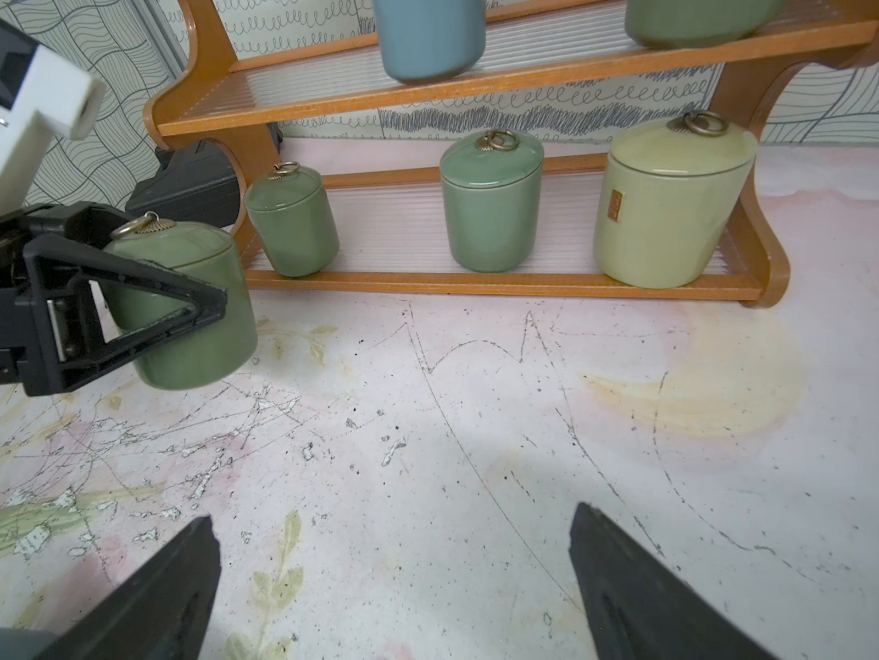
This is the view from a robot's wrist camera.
**Question:** gripper pushed 20 inches where it points... still short of the green jar at (494, 163)? Answer yes or no.
**Answer:** no

**Question:** to point at the light blue glossy ceramic canister at (432, 33) how must the gripper move in left right and up down
Report lengths in inches.
**Answer:** right by 0.9; up by 5.3

**Question:** Does the green jar at (494, 163) sit on the left-hand side of the gripper in this picture? Answer yes or no.
**Answer:** no

**Question:** In the wrist-mounted camera's picture, how far above or below the tool's aim does the green jar at (494, 163) appear in inches?
**Answer:** up by 2.5

**Question:** In gripper-forward terms, how far away is the green canister at (680, 163) from the tips in inches? Digits only.
**Answer:** 7.0

**Question:** How far forward must the end effector still travel before its fingertips come level with the light blue glossy ceramic canister at (432, 33) in inches? Digits only.
**Answer:** 8.6

**Question:** Would the gripper have to move left or right to meet the green canister at (680, 163)?
**Answer:** right

